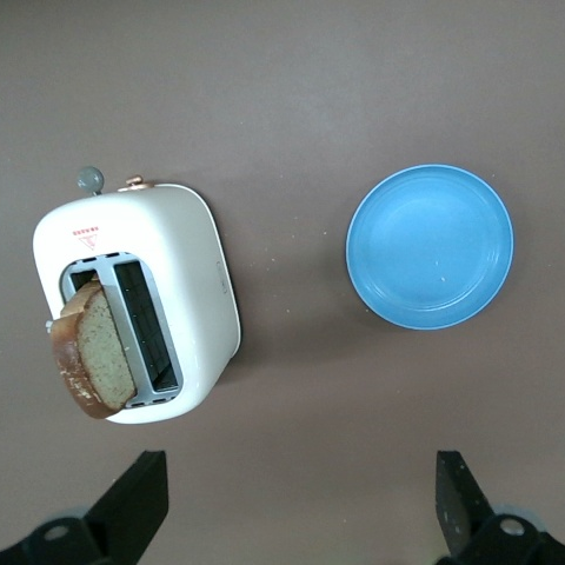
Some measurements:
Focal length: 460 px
**For the next grasp on the toaster @ (146, 238), shift left or shift right?**
left

**Per the end effector's camera, does it need to go up or down to point at the blue plate @ (431, 236)?**
up

**If I want the jaws centered on the toaster @ (146, 238) vertically in the wrist view, how far up or down do I go?**
up: 0.084 m

